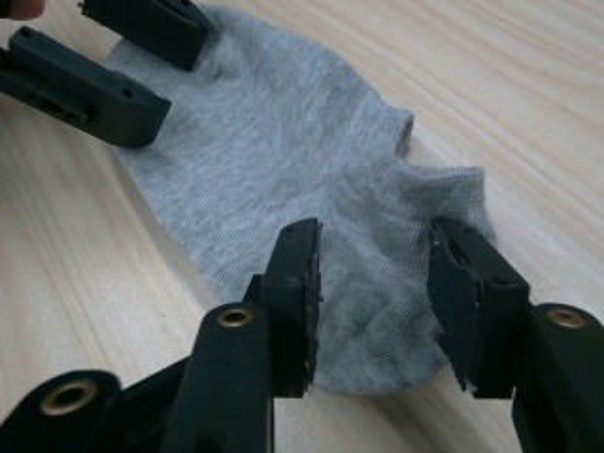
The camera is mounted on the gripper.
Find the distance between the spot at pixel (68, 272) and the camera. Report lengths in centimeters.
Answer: That's 14.8 cm.
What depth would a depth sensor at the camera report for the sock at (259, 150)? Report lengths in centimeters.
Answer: The depth is 14.5 cm.
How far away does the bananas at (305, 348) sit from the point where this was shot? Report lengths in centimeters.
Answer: I'd need a view that shows the bananas, and this one doesn't.
